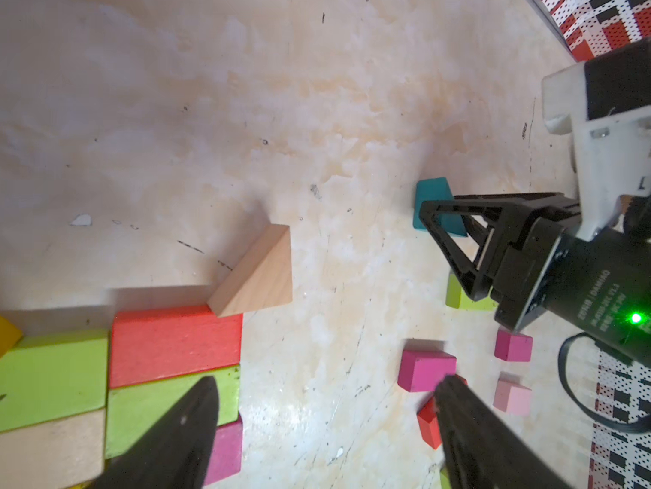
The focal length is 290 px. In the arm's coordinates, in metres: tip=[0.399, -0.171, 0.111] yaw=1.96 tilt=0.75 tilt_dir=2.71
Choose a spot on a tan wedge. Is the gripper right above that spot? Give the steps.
Tan wedge: pixel (258, 273)
Spot straight below the gripper: (245, 326)
Offset right in the picture: about 0.001 m
Offset up in the picture: about 0.030 m
Picture right, in the arm's axes = (cos(yaw), sin(yaw)) = (cos(1.96), sin(1.96)) = (-0.379, 0.925)
Picture up, in the arm's axes = (-sin(yaw), cos(yaw)) = (-0.925, -0.379)
Move = offset right * picture right + offset up * picture up = 0.001 * (-0.379, 0.925) + 0.030 * (-0.925, -0.379) = (-0.028, -0.010) m
Goal = tip + move = (0.399, -0.171) + (-0.028, -0.010) = (0.371, -0.181) m
Distance to move = sqrt((-0.028)^2 + (-0.010)^2) = 0.030 m
Lined up (within 0.02 m)? 0.030 >= 0.02, so no
